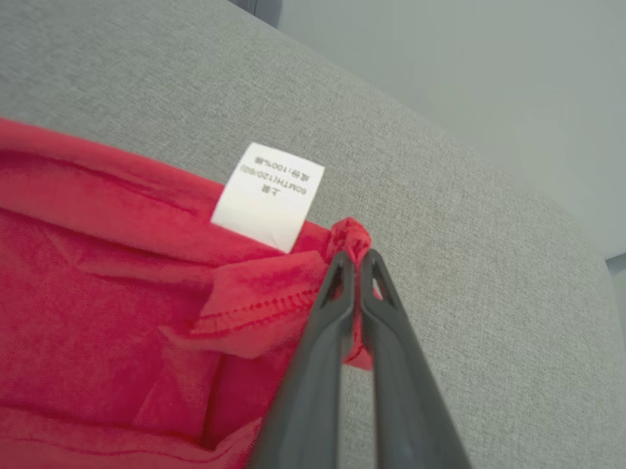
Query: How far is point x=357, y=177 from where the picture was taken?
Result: Approximately 21.4 cm.
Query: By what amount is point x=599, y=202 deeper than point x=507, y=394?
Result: Approximately 40.7 cm.
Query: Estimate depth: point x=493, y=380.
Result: Approximately 18.5 cm.
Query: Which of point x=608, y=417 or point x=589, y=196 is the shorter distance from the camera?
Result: Point x=608, y=417.
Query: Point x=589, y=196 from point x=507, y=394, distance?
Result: Approximately 62.0 cm.
